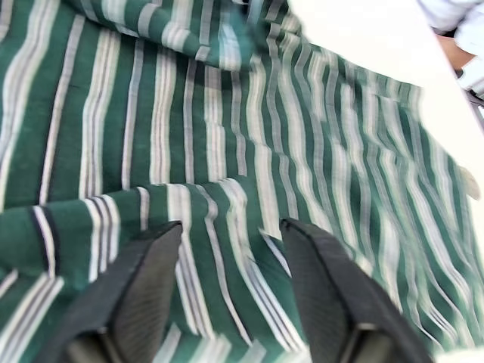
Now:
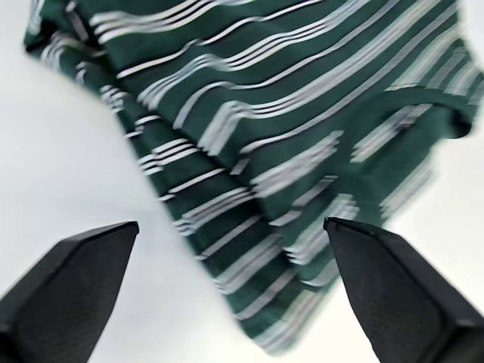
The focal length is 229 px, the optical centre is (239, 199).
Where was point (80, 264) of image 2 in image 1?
on the gripper
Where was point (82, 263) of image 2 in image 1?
on the gripper
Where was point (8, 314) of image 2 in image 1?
on the gripper
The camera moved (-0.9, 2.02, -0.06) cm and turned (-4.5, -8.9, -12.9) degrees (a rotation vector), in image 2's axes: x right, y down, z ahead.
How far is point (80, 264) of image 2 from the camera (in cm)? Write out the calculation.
In image 1: it moves with the camera, so can't triangulate
Depth ≈ 6.5 cm
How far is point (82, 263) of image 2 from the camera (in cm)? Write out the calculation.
In image 1: it moves with the camera, so can't triangulate
Depth ≈ 6.5 cm
